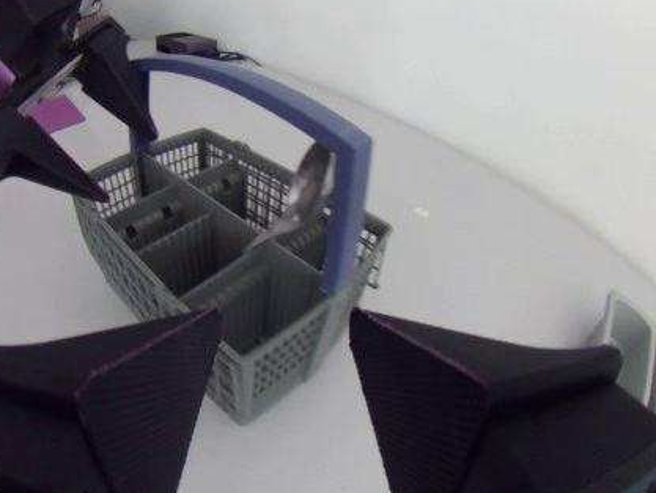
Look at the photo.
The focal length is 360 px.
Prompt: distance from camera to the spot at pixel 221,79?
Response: 16.9 centimetres

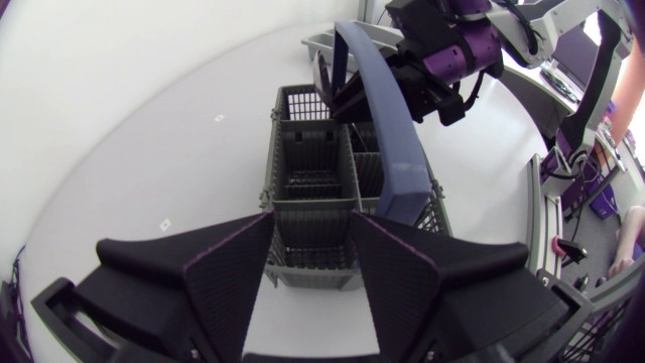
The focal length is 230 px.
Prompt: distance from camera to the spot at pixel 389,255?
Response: 6.6 centimetres

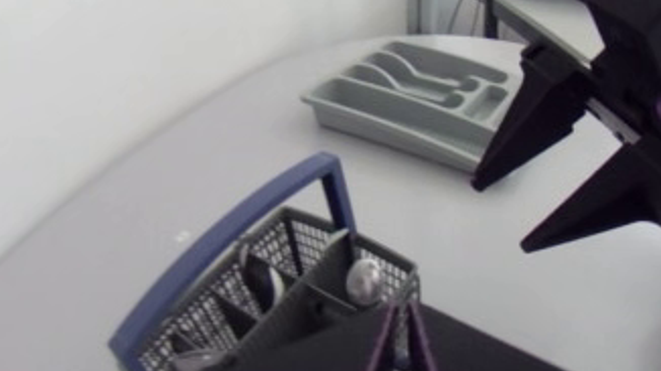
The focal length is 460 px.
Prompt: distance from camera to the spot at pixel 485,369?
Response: 5.8 centimetres

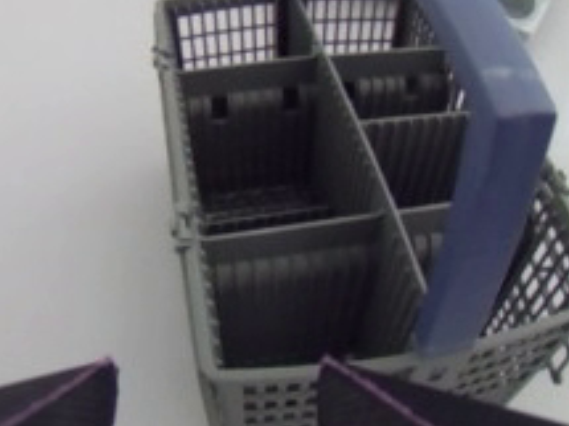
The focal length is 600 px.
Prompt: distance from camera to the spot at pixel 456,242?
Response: 14.3 centimetres

